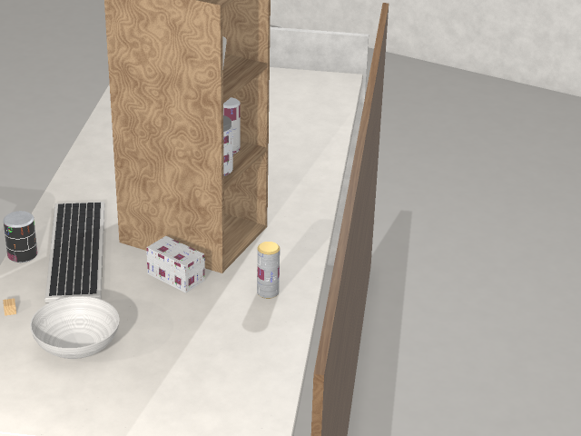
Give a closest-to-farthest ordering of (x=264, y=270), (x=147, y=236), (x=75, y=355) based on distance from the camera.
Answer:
(x=75, y=355) → (x=264, y=270) → (x=147, y=236)

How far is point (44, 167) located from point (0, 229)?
0.479m

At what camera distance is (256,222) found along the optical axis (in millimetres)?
3181

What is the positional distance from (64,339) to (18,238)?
34.9 centimetres

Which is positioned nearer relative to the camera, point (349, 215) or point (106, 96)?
point (349, 215)

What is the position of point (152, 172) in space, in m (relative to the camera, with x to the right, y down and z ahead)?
(-0.334, -0.111, 2.944)

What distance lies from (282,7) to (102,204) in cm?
315.1

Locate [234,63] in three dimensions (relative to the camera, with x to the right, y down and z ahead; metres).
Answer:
(-0.134, -0.371, 2.926)

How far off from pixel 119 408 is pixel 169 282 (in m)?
0.457

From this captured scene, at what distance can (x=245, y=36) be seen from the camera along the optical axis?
9.585 feet

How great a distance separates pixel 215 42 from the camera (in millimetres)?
2680

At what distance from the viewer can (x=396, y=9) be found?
5.872m

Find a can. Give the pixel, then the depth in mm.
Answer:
[20,236], 2975 mm

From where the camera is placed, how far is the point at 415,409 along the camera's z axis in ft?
12.286

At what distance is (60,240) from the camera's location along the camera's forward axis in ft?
10.101

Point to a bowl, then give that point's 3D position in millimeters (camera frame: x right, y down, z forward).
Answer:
[74, 326], at (-493, 248, 2790)

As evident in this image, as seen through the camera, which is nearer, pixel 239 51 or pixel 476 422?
pixel 239 51

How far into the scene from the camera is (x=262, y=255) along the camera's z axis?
9.341 ft

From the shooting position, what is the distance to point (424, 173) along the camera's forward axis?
499.0cm
